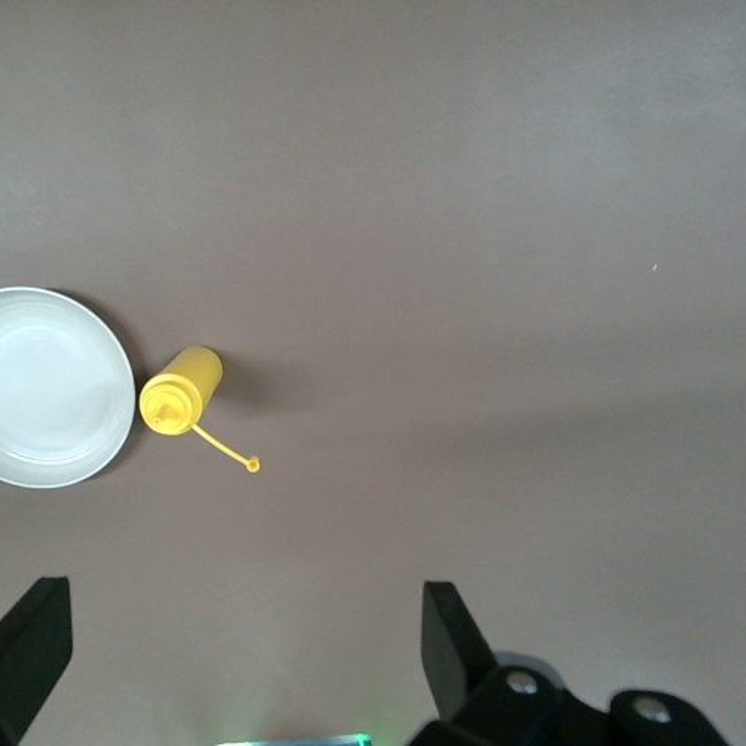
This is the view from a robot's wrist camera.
sideways and up-down fingertip shift to the yellow squeeze bottle at pixel (174, 397) (m):
left 0.071 / up 0.013
remaining stroke from the gripper tips to the yellow squeeze bottle at pixel (174, 397) (m):
0.275
